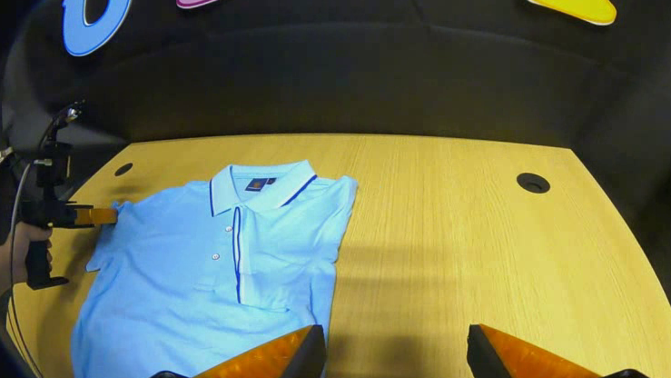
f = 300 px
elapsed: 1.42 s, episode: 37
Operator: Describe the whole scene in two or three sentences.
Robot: A light blue polo shirt lies on a light wood-grain tabletop, with its right part folded in. A black gripper with an orange tip is at the shirt's sleeve on the left, and two orange and black fingers show at the bottom edge. Behind the table is a dark backdrop with parts of colourful shapes at the top.
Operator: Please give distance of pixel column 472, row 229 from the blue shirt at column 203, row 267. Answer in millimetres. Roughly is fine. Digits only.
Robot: 318
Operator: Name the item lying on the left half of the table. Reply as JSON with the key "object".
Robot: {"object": "polo shirt"}
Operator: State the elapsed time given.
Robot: 1.42 s
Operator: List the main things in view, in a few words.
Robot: polo shirt, wooden table, gripper fingers, another gripper, black backdrop
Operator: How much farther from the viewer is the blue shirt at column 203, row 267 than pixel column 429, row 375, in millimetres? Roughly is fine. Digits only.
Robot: 134
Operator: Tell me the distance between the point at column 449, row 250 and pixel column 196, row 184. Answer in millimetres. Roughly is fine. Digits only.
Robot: 402
